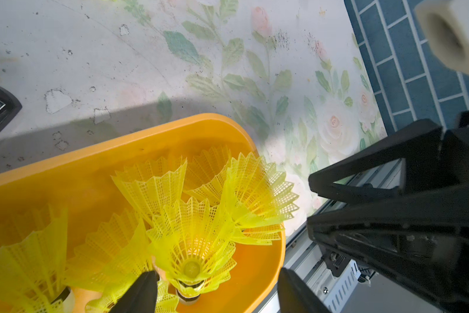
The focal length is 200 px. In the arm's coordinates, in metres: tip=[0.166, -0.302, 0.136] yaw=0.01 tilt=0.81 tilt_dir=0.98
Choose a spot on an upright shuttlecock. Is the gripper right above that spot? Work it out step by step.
Upright shuttlecock: pixel (191, 266)
Spot straight below the gripper: (174, 245)
Error right in the picture ~ 0.014 m
Error up in the picture ~ -0.015 m
Picture right, in the arm's axes = (cos(yaw), sin(yaw)) = (cos(0.01), sin(0.01)) = (1.000, 0.010)
Picture up, in the arm's axes = (-sin(yaw), cos(yaw)) = (-0.010, 1.000)
Move = error right * picture right + error up * picture up = 0.014 * (1.000, 0.010) + (-0.015) * (-0.010, 1.000) = (0.014, -0.015) m
Target = tip + move = (0.166, -0.302) + (0.014, -0.015) = (0.180, -0.317) m
Length of the move = sqrt(0.014**2 + (-0.015)**2) = 0.021 m
Lined up (within 0.02 m)? 0.021 >= 0.02, so no
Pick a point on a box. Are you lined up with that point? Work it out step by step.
Box: pixel (155, 133)
Spot straight below the gripper: (174, 245)
Error right in the picture ~ -0.020 m
Error up in the picture ~ 0.077 m
Picture right, in the arm's axes = (cos(yaw), sin(yaw)) = (cos(0.01), sin(0.01)) = (1.000, 0.010)
Picture up, in the arm's axes = (-sin(yaw), cos(yaw)) = (-0.010, 1.000)
Move = error right * picture right + error up * picture up = -0.020 * (1.000, 0.010) + 0.077 * (-0.010, 1.000) = (-0.021, 0.077) m
Target = tip + move = (0.166, -0.302) + (-0.021, 0.077) = (0.145, -0.225) m
Length of the move = sqrt((-0.021)**2 + 0.077**2) = 0.080 m
Lined up (within 0.02 m)? 0.080 >= 0.02, so no
